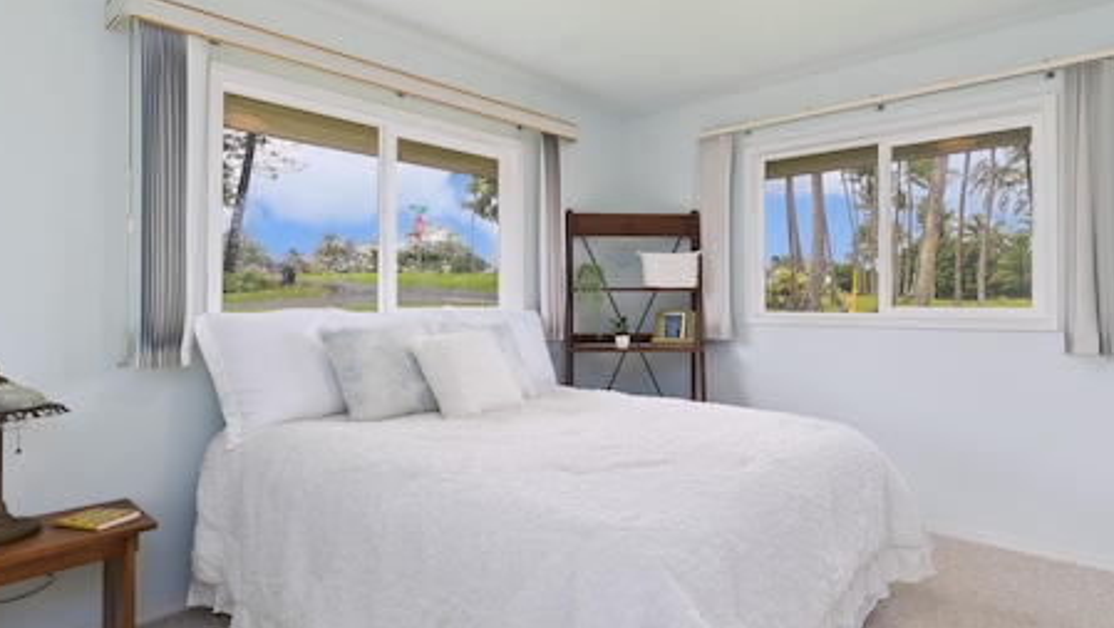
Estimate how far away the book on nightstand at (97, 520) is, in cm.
202.3
